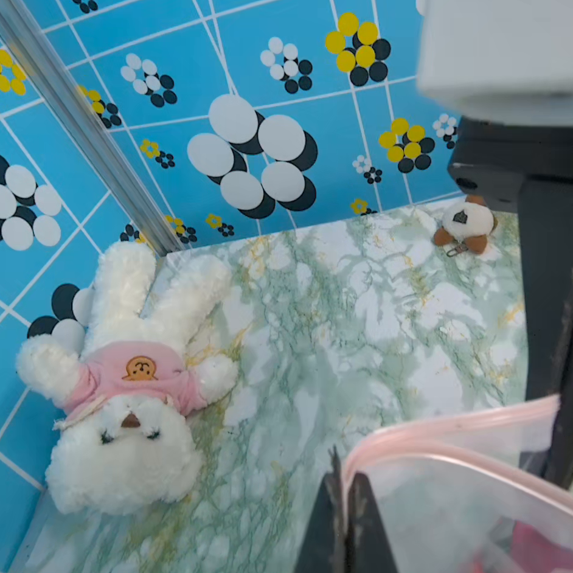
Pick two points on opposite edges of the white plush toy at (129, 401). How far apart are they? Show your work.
Physical span ≈ 30.8 cm
Edge pixels: (119, 242), (136, 509)
Span in the image = sqrt((136 - 119)^2 + (509 - 242)^2) = 268 px
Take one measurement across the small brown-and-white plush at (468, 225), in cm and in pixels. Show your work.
Physical span ≈ 6.8 cm
Edge pixels: (443, 214), (489, 234)
Span in the image = sqrt((489 - 443)^2 + (234 - 214)^2) = 50 px
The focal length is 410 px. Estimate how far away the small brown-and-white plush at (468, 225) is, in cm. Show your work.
Depth = focal length * physical span / span in the image = 410 * 6.8 / 50 = 55.8 cm
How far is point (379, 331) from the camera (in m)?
0.528
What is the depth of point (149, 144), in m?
0.688
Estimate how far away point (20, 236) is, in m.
0.534
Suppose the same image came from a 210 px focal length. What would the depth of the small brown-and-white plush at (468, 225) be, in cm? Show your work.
Depth = focal length * physical span / span in the image = 210 * 6.8 / 50 = 28.6 cm
